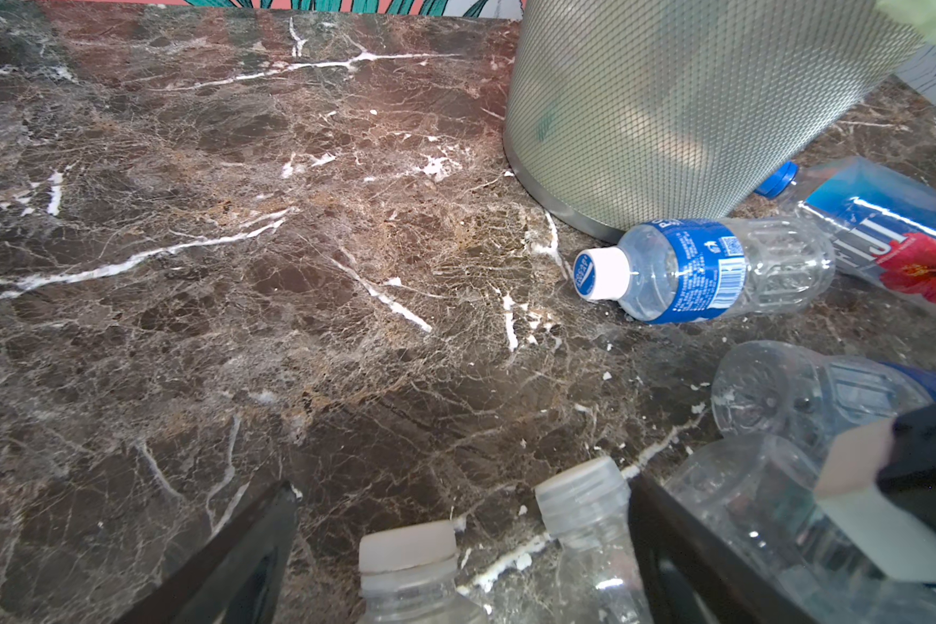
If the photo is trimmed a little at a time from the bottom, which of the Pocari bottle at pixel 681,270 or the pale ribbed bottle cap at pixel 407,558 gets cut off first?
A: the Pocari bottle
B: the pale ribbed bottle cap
B
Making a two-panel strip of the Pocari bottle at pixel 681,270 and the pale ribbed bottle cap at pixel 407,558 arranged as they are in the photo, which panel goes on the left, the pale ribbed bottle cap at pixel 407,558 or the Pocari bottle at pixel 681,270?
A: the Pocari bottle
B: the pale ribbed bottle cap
B
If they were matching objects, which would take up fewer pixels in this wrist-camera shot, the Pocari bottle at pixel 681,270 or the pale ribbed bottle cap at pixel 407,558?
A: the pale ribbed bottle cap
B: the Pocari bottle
B
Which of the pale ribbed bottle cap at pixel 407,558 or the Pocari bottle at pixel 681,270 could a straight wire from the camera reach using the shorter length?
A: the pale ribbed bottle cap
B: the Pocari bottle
A
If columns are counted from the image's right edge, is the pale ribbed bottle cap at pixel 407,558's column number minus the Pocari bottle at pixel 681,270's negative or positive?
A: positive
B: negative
A
